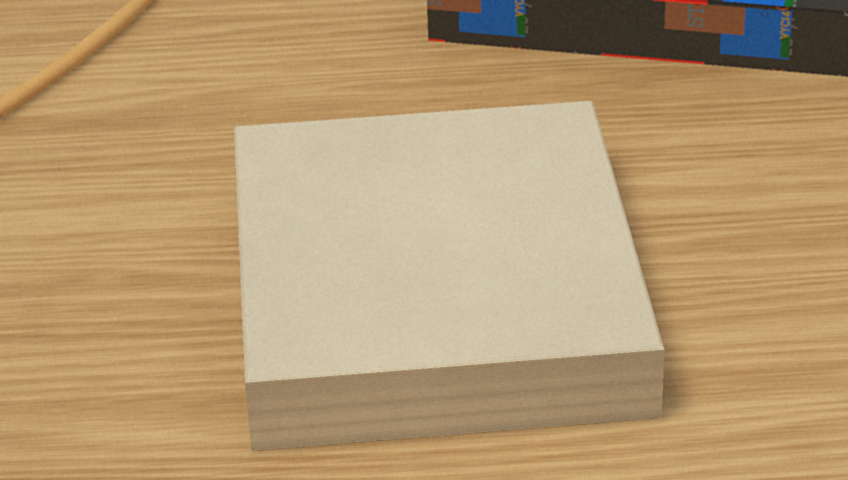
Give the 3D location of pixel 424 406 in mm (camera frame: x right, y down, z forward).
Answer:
(0, 38, 528)

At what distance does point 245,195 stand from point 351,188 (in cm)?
2.7

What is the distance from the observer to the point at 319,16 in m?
0.698

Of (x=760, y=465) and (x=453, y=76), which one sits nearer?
(x=760, y=465)

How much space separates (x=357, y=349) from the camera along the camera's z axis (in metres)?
0.527

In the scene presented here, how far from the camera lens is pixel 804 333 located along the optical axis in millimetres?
562

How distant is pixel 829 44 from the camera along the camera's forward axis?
656 mm

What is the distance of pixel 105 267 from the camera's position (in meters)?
0.594

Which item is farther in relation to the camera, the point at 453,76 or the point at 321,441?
the point at 453,76

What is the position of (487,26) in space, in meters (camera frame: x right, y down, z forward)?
(0.019, -0.063, 0.677)

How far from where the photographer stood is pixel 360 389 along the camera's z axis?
0.523 m

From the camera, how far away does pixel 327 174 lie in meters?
0.587

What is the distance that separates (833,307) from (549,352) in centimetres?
8.7

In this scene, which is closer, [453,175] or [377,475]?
[377,475]

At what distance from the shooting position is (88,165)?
634 mm

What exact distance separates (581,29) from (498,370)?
0.575ft

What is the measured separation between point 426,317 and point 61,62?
0.185m
